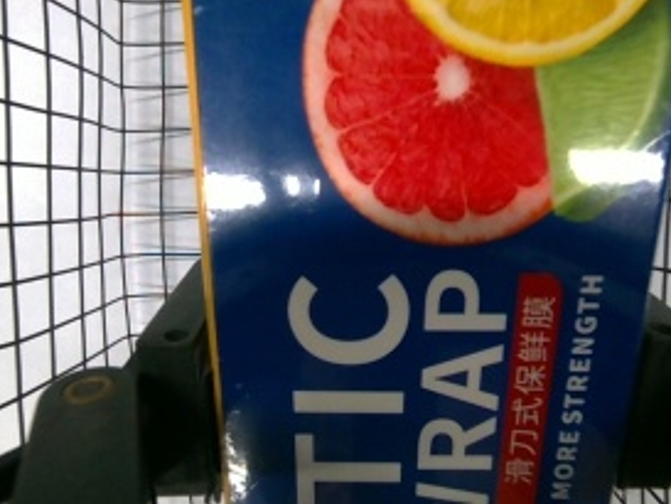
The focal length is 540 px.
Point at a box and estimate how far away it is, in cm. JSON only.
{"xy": [433, 175], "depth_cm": 5.3}
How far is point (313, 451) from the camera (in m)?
0.06
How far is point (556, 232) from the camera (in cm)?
5.5
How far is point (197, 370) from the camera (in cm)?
6.4
